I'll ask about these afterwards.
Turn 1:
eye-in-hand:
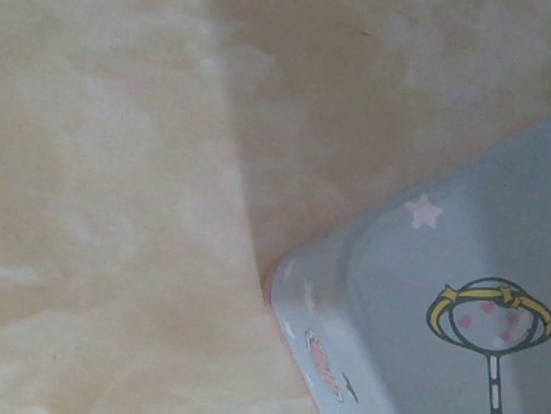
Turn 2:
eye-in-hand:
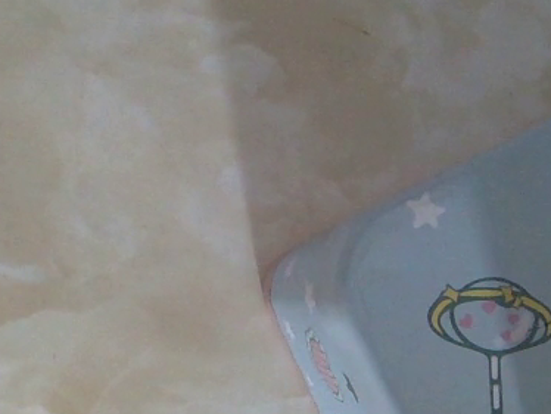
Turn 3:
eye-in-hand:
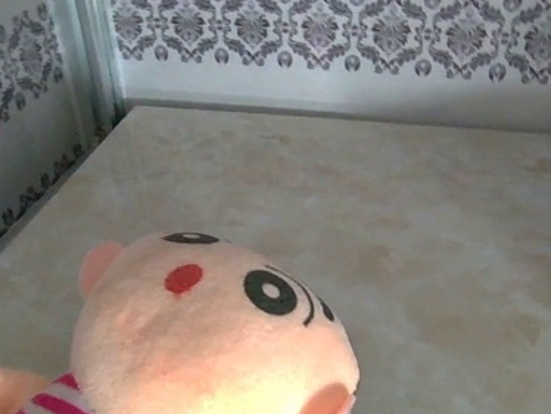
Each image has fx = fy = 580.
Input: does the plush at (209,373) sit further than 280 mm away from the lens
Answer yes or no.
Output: No
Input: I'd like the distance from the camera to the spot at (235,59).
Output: Approximately 540 mm
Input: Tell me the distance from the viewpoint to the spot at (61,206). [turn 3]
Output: Approximately 421 mm
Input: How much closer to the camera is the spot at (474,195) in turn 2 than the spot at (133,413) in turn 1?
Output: 53 mm
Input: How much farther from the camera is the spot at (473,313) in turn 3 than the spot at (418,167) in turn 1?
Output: 144 mm
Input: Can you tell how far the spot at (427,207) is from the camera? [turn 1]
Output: Approximately 95 mm
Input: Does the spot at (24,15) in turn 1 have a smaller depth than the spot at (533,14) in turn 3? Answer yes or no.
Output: Yes
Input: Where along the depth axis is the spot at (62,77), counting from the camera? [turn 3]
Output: Approximately 537 mm
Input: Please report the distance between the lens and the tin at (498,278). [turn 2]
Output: Approximately 95 mm
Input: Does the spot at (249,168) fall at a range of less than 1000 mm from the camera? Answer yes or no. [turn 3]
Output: Yes
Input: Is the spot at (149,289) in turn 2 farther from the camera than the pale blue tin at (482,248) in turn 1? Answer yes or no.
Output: Yes
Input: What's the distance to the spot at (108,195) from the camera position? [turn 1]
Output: Approximately 158 mm
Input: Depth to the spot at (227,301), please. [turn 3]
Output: Approximately 207 mm
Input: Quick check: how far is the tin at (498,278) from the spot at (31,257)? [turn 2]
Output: Approximately 115 mm
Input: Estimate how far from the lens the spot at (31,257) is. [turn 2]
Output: Approximately 151 mm
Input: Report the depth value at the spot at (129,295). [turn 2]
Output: Approximately 154 mm
